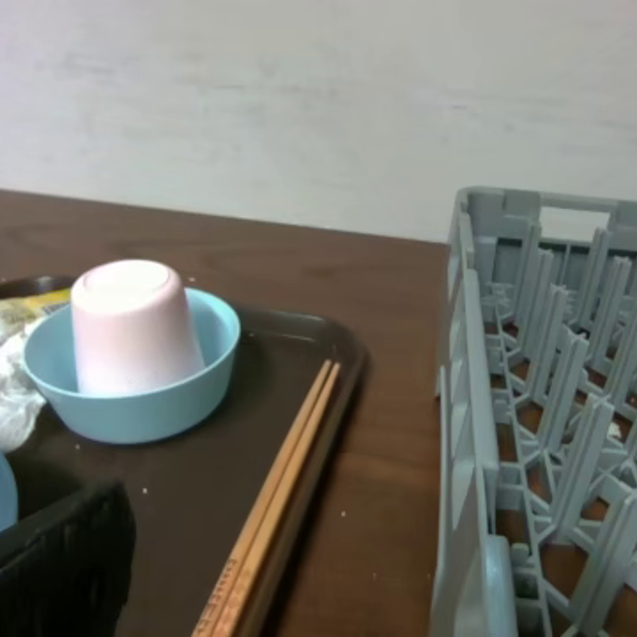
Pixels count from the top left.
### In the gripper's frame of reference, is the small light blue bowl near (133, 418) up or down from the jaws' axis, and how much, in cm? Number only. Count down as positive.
10.8

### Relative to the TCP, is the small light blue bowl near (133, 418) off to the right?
no

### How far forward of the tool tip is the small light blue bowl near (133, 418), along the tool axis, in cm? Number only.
18.6

